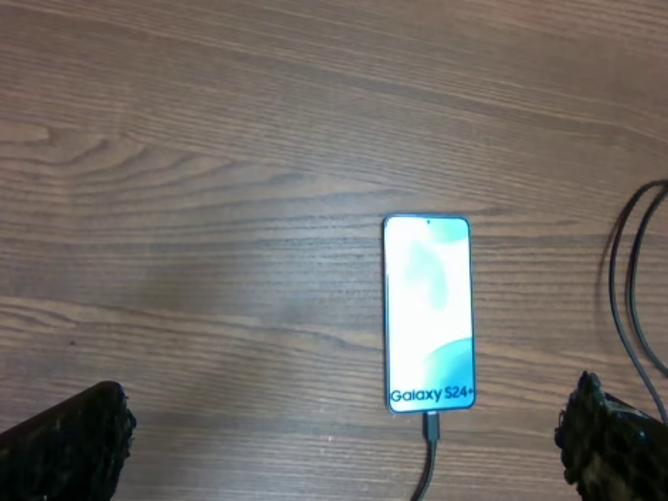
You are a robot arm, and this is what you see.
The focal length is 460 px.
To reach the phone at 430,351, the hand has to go right.
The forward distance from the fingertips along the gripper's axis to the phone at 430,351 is 22.6 cm.
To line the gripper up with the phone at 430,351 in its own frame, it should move 6.1 cm to the right and 16.7 cm down.
